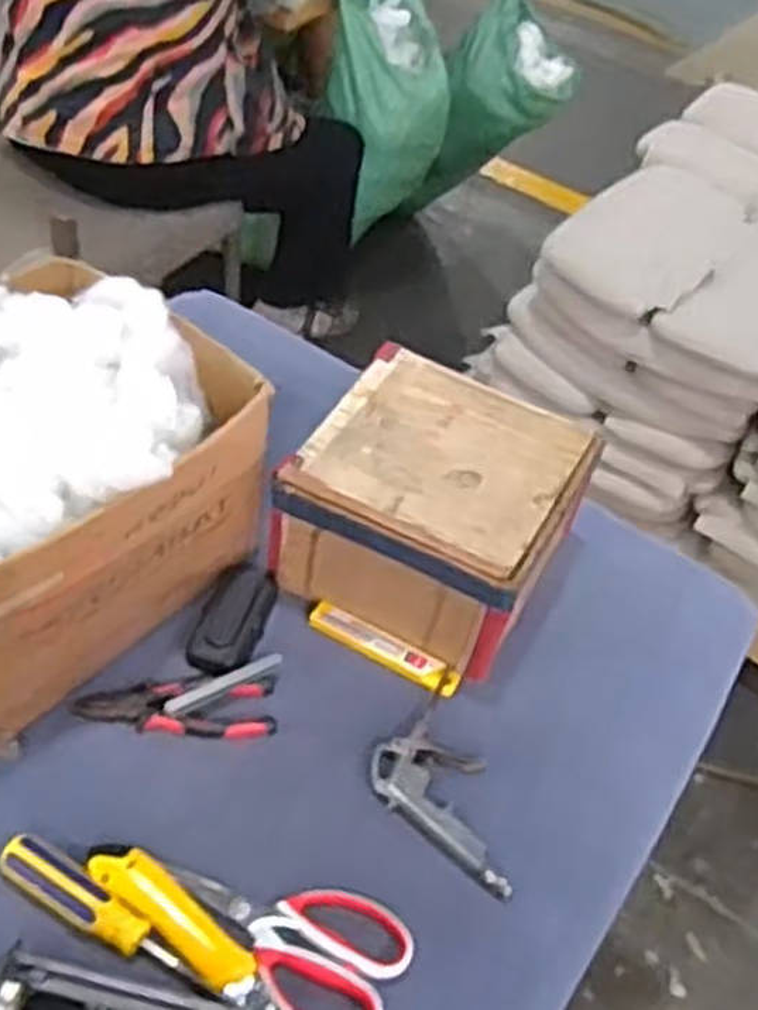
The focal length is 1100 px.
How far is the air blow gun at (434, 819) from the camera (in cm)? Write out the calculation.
Opposite edges: (399, 732), (510, 896)
Real size parallel to the image plane ≈ 15.1 cm
Size in the image = √((510 - 399)² + (896 - 732)²) = 198 px
Distance = focal length × real size / size in the image = 1100 × 15.1 / 198 = 83.9 cm
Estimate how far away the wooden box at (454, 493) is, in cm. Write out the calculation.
Opposite edges: (285, 458), (536, 585)
Real size parallel to the image plane ≈ 24.5 cm
Size in the image = √((536 - 285)² + (585 - 458)²) = 281 px
Distance = focal length × real size / size in the image = 1100 × 24.5 / 281 = 95.9 cm
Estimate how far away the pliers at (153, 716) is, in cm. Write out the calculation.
Opposite edges: (71, 709), (275, 720)
Real size parallel to the image plane ≈ 16.2 cm
Size in the image = √((275 - 71)² + (720 - 709)²) = 204 px
Distance = focal length × real size / size in the image = 1100 × 16.2 / 204 = 87.4 cm
